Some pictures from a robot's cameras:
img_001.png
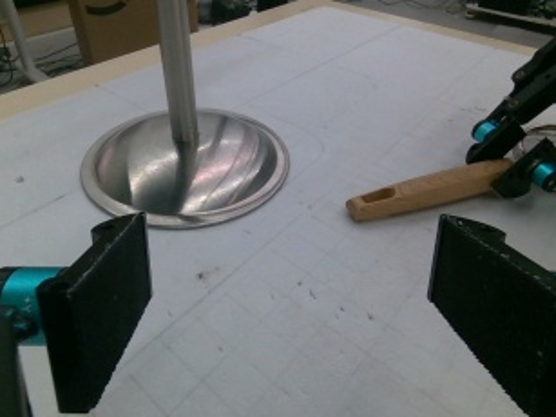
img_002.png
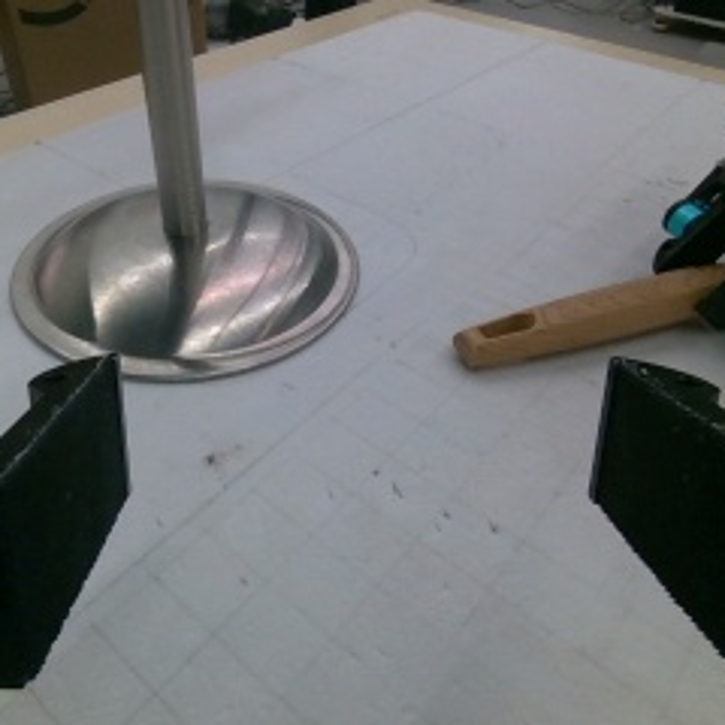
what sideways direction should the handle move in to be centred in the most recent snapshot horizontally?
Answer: left
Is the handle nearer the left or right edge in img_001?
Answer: right
